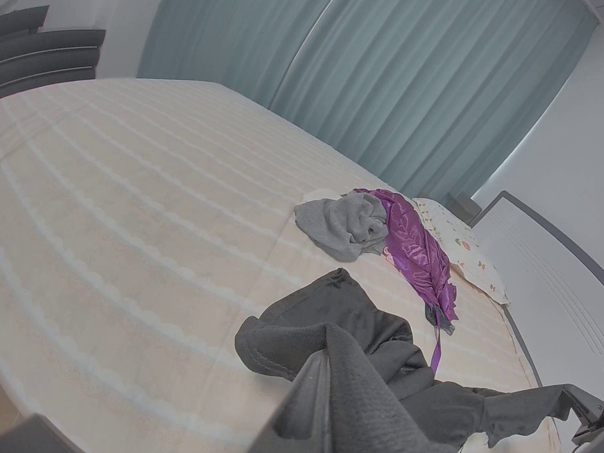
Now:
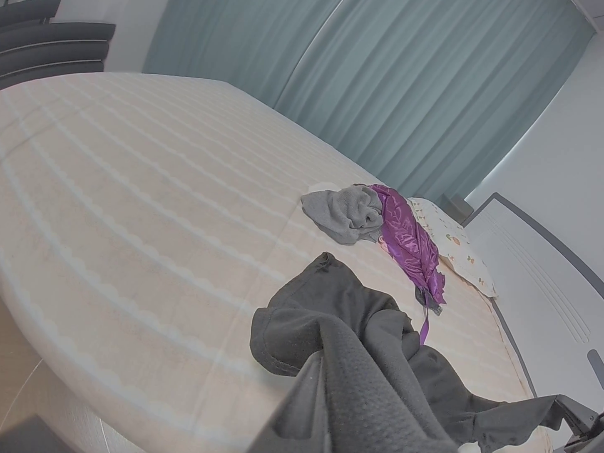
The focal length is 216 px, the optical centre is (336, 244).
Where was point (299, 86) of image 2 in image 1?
[295, 85]
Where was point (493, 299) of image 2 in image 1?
[505, 306]
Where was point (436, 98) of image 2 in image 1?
[438, 93]
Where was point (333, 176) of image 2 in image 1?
[332, 180]
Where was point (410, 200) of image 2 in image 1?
[415, 201]
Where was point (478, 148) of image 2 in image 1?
[484, 144]
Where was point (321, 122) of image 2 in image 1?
[319, 121]
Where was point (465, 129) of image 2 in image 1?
[469, 124]
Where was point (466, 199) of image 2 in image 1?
[473, 197]
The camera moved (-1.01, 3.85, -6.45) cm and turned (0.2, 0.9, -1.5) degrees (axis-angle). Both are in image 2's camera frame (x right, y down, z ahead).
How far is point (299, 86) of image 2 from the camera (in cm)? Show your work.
Same point in image 1: (295, 85)
Lens distortion: too large to triangulate
Estimated depth ≈ 137.0 cm
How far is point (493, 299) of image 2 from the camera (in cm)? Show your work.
Same point in image 1: (505, 306)
Lens distortion: too large to triangulate
Estimated depth ≈ 89.6 cm
